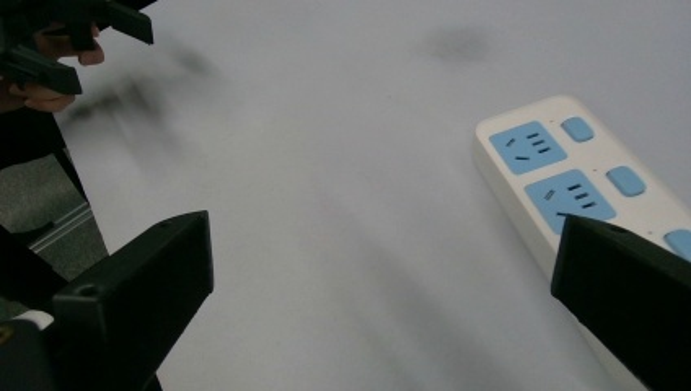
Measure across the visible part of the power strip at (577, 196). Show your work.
Real size ≈ 7.4 cm
Opposite edges: (520, 232), (636, 159)
Apparent size = sqrt((636 - 520)^2 + (232 - 159)^2) = 137 px
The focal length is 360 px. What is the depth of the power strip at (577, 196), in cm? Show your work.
Distance from the camera = focal length * real size / apparent size = 360 * 7.4 / 137 = 19.4 cm
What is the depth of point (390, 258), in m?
0.227
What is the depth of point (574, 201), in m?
0.191
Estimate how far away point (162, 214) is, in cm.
29.1
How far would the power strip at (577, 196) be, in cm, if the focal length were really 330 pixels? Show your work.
Distance from the camera = focal length * real size / apparent size = 330 * 7.4 / 137 = 17.8 cm
